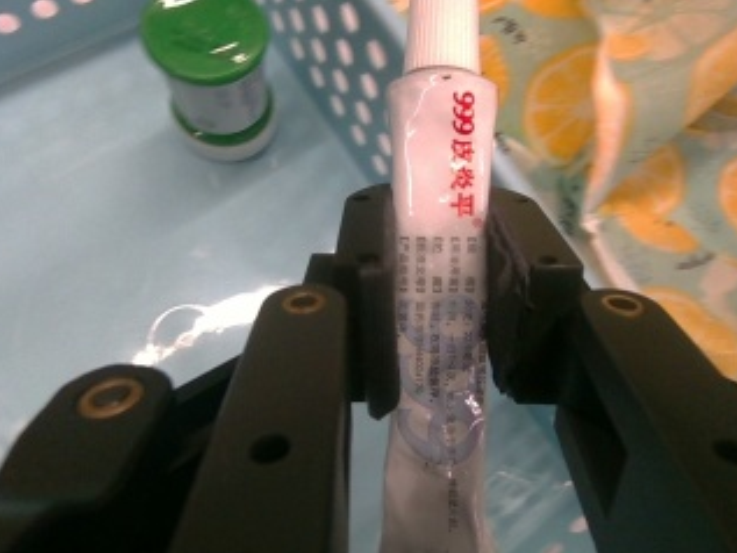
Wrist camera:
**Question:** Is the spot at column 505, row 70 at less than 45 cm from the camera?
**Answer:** Yes

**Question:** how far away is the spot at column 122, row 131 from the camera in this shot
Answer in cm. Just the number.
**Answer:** 21.4

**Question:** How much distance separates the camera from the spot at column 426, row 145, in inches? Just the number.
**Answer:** 3.1

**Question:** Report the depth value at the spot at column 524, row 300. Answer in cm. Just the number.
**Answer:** 7.4

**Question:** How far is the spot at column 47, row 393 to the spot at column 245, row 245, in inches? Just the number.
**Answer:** 3.5

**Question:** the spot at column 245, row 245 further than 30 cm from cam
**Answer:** No

